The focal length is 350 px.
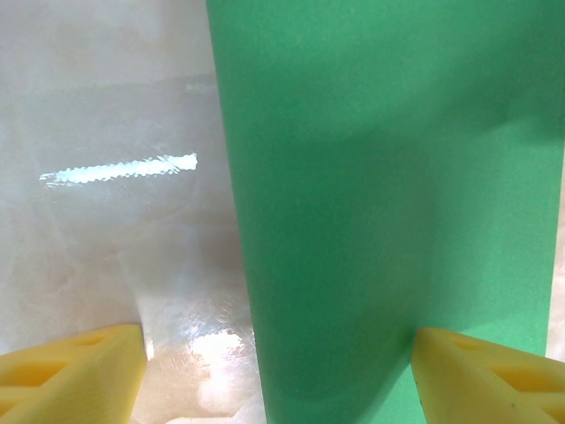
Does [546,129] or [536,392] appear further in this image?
[546,129]

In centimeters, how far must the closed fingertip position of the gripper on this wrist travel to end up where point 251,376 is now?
1.5

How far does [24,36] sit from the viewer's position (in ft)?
0.232

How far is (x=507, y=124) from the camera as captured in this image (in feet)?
0.279

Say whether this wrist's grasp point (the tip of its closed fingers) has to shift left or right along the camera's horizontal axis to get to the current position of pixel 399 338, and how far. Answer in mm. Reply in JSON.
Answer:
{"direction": "right", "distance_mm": 33}

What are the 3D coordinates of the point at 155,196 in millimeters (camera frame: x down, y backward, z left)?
(-4, -82, 29)

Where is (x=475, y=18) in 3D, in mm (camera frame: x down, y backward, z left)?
(-44, -77, -44)

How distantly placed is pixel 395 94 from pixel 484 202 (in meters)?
0.038

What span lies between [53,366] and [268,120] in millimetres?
69

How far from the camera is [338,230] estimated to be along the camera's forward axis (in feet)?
0.277

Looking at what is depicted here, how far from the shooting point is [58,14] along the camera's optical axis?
7.0 cm

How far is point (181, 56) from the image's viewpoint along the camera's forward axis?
7.5cm

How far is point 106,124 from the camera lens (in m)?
0.077

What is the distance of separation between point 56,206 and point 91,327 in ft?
0.107

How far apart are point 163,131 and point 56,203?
31 mm

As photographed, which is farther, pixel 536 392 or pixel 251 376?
pixel 251 376

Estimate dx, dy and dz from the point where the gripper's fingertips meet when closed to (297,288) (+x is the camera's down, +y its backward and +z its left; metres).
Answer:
(-0.016, 0.006, -0.004)

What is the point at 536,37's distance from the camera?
0.264 ft

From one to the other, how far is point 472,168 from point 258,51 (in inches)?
2.34

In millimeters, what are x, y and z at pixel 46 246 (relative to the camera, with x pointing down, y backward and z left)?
(8, -83, 56)

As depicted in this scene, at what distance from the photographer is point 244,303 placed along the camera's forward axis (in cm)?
9.2

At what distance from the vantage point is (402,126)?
81mm

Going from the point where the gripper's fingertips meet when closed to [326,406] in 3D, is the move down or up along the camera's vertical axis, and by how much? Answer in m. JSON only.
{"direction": "down", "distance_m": 0.021}

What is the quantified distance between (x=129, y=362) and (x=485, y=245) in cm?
9.8
